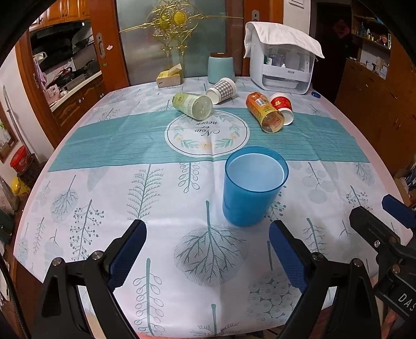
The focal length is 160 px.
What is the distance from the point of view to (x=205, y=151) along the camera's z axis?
13.01 inches

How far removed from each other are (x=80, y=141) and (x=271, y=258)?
1.922 ft

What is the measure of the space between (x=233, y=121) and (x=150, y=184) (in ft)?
0.862

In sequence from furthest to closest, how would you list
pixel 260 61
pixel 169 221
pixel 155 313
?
pixel 260 61, pixel 169 221, pixel 155 313

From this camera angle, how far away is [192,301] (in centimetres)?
15.3

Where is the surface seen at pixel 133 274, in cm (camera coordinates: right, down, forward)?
(-10.4, 14.3, 17.3)

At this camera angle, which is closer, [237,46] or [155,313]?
[155,313]

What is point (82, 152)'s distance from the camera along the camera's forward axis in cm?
35.9

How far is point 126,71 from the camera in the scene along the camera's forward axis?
664mm

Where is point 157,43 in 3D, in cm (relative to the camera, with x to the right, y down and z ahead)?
(-24.5, -62.4, 59.8)

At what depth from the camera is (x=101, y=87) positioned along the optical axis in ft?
4.884

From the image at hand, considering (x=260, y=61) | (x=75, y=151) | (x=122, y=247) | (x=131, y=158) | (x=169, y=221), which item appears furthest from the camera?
(x=260, y=61)

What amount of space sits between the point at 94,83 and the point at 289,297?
221.3 centimetres

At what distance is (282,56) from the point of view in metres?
0.482

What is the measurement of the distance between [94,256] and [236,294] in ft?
0.577

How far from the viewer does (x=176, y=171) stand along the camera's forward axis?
299 millimetres

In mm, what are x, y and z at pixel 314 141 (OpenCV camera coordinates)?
(279, -76, 358)

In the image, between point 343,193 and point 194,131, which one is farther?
point 194,131

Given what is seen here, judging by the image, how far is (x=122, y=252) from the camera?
7.0 centimetres

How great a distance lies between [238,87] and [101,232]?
65.6cm

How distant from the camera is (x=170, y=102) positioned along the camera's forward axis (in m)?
0.508

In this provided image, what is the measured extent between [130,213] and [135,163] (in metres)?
0.115

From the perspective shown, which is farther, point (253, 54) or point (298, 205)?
point (253, 54)
